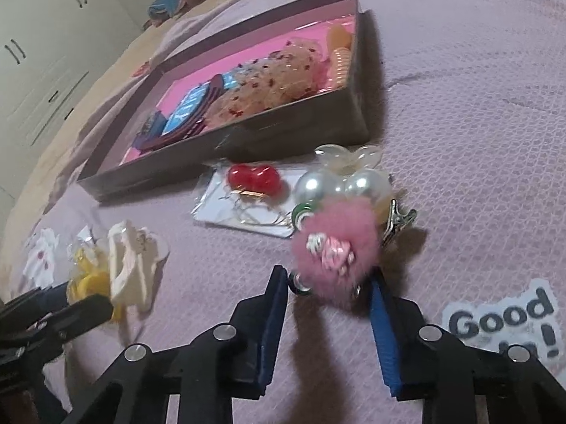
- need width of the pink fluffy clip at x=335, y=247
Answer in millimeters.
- 32 mm
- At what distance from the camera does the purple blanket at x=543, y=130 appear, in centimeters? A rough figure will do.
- The depth is 13 cm.
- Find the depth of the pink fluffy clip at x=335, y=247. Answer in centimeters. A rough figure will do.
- 11 cm.
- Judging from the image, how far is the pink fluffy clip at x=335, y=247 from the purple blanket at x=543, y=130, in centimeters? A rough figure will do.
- Approximately 13 cm.
